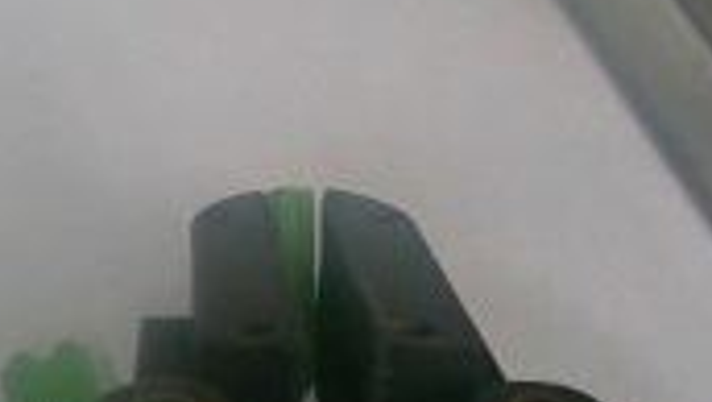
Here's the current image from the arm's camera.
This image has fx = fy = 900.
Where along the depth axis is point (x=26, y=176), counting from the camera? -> About 140 mm.
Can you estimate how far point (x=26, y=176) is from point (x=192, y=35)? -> About 36 mm.
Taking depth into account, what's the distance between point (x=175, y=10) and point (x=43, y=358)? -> About 62 mm.
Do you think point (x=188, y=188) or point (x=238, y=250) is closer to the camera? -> Point (x=238, y=250).
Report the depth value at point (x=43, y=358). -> About 126 mm.
